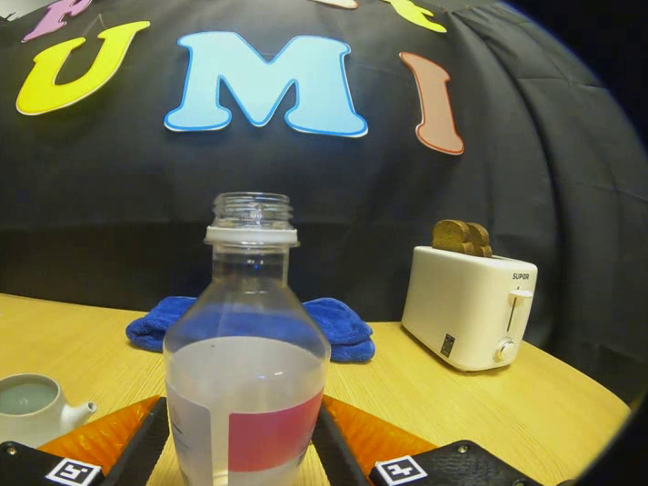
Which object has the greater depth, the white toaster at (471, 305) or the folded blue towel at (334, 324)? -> the folded blue towel
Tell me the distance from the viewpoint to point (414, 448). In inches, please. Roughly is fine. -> roughly 3 inches
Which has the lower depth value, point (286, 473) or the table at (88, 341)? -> point (286, 473)
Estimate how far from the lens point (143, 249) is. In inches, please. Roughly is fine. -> roughly 16 inches
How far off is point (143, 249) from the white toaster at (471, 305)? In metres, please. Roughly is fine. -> roughly 0.49 metres
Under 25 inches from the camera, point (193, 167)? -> yes
